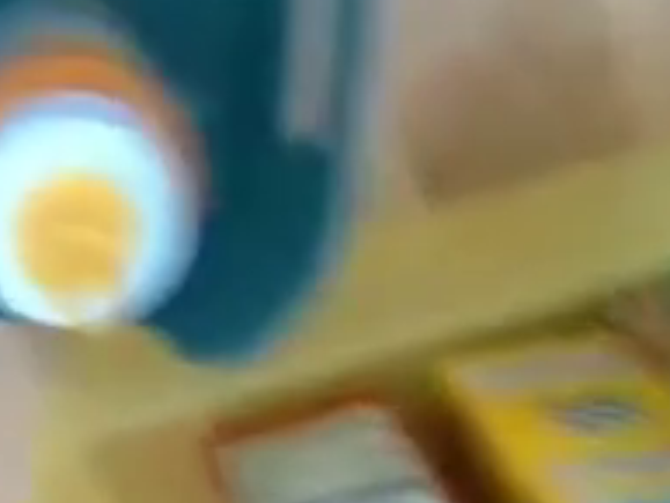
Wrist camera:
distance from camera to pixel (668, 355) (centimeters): 23.9
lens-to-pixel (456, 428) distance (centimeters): 24.9
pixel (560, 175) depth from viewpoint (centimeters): 26.1
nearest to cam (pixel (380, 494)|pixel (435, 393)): pixel (380, 494)
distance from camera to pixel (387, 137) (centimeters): 24.9
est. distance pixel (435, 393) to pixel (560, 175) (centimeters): 5.5
